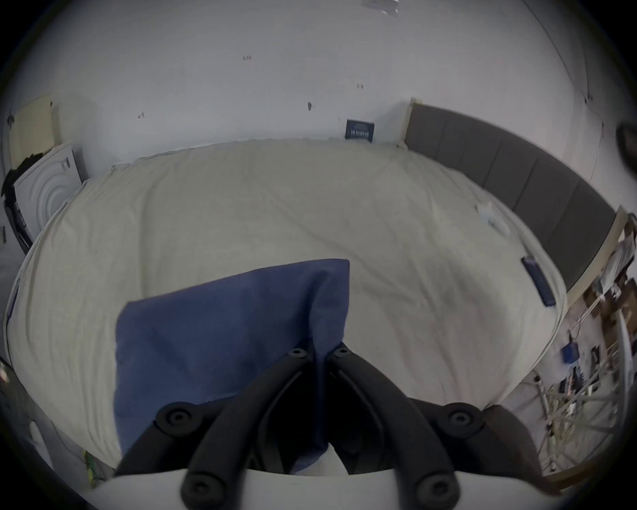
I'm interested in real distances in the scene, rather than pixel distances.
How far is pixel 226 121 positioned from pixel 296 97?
393 mm

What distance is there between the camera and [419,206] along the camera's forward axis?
0.42 metres

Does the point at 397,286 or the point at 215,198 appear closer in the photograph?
the point at 397,286

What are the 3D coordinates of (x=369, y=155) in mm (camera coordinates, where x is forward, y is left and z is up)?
(688, -204, 393)

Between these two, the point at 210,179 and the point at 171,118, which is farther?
the point at 171,118

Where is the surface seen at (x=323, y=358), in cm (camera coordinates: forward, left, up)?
(9.0, -0.2, -5.3)

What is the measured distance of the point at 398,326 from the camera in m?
0.21

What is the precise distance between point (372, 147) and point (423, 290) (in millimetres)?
828

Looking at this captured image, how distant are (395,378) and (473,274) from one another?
25.1 centimetres

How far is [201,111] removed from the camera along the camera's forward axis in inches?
28.07

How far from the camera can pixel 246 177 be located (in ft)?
1.46

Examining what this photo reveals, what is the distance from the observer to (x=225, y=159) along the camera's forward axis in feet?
1.85

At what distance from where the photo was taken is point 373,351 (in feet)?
0.62

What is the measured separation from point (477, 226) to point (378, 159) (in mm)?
428

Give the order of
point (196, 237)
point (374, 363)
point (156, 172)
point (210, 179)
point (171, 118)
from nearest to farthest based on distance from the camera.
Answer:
point (374, 363), point (196, 237), point (210, 179), point (156, 172), point (171, 118)

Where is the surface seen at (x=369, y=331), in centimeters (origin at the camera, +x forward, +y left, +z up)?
(20.7, -5.9, -8.8)

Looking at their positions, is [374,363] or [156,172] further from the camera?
[156,172]

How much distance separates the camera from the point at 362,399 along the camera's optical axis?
0.06 metres

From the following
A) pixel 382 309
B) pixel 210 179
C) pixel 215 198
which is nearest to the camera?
pixel 382 309

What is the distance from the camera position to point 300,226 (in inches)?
12.69

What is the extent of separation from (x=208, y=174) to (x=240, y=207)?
24.2cm

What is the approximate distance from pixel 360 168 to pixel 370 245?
0.35 metres

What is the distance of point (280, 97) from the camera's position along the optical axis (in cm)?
78.2
